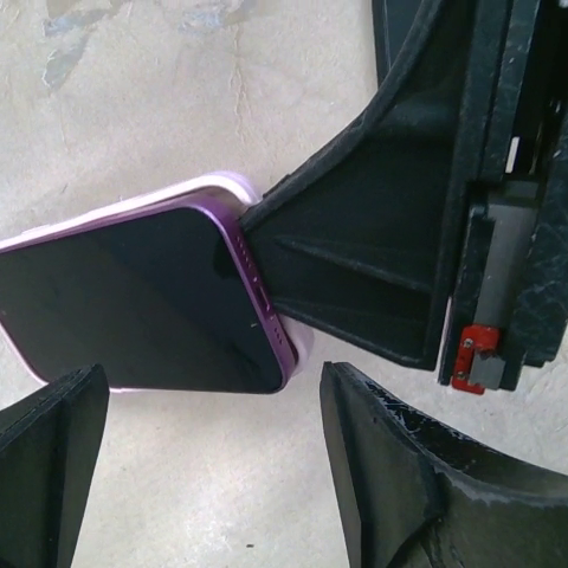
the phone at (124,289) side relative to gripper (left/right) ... left
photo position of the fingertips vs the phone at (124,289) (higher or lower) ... lower
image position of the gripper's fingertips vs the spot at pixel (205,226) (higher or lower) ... lower
